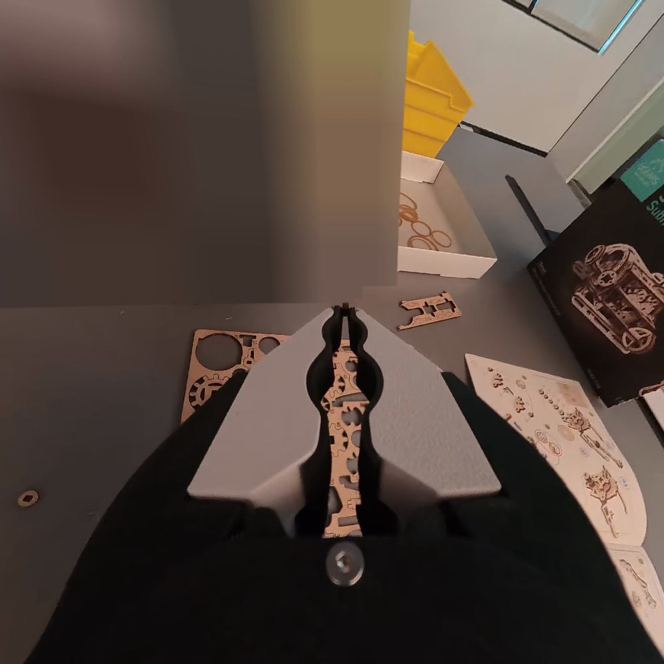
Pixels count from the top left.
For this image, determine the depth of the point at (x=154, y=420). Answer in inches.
approx. 8.0 in
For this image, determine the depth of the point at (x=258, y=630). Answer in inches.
approx. 1.7 in
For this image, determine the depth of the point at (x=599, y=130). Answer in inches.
approx. 100.5 in
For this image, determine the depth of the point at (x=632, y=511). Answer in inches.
approx. 9.6 in
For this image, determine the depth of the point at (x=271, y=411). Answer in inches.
approx. 3.3 in
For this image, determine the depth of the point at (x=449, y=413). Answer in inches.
approx. 3.1 in
